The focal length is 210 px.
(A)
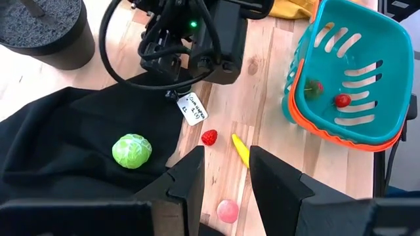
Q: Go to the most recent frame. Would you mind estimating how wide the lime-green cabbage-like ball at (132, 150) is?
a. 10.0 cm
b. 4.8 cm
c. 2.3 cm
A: b.
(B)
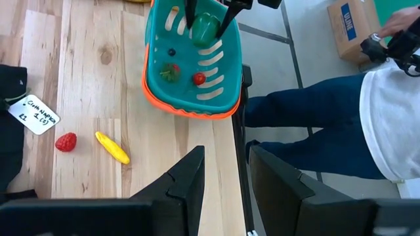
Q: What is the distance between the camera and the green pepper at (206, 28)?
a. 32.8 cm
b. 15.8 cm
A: a.
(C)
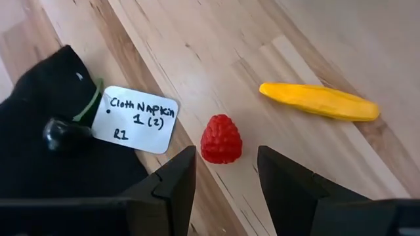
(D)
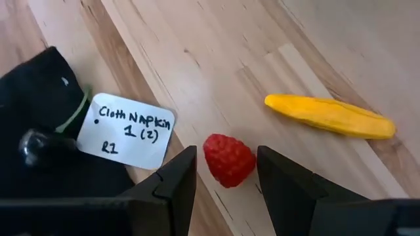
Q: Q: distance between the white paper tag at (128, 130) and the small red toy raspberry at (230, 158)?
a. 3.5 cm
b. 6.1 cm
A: b.
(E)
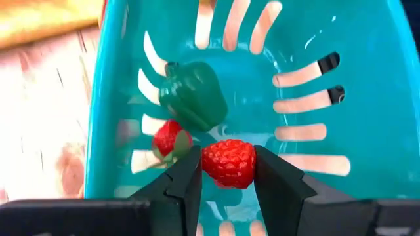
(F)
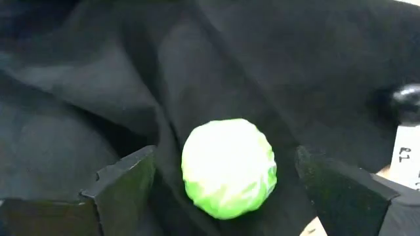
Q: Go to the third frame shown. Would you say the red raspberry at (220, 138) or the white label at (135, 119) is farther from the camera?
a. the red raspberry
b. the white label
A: b.
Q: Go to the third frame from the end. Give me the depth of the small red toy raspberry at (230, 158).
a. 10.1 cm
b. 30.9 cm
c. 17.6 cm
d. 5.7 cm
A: a.
